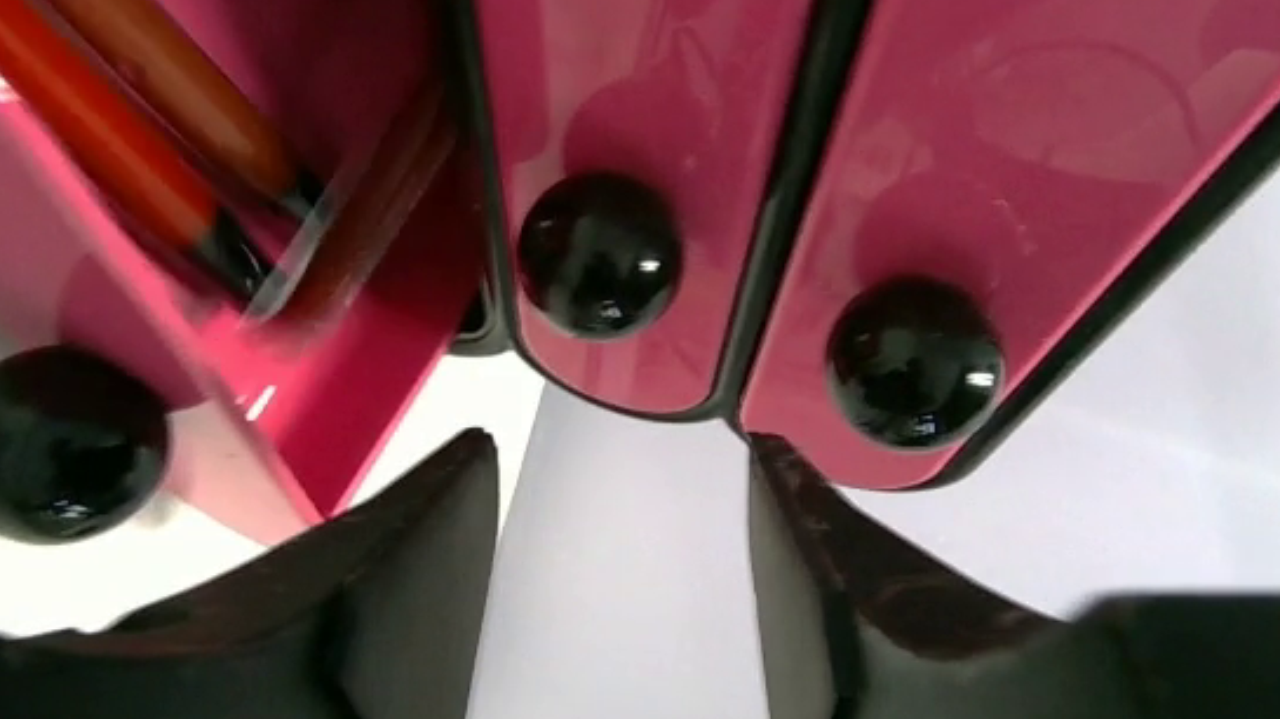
<question>Give your best guess for how wide the black knob at pixel x=602, y=250 is.</question>
<answer>roughly 0.029m</answer>
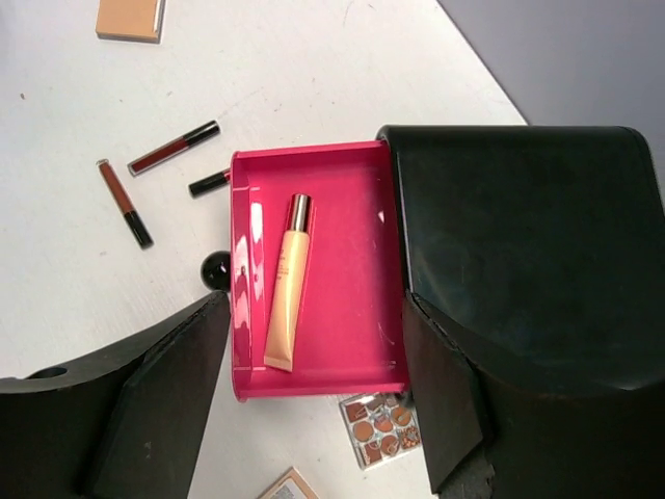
<question>Give your best guess for how wide the beige tube is.</question>
<answer>roughly 0.019m</answer>
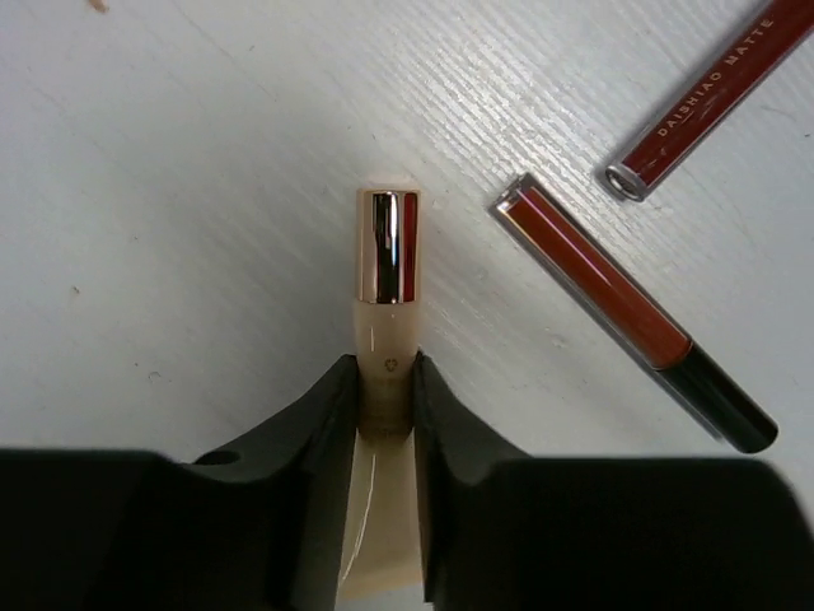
<question>Give your best guess for how wide the gold cap is.</question>
<answer>roughly 0.016m</answer>
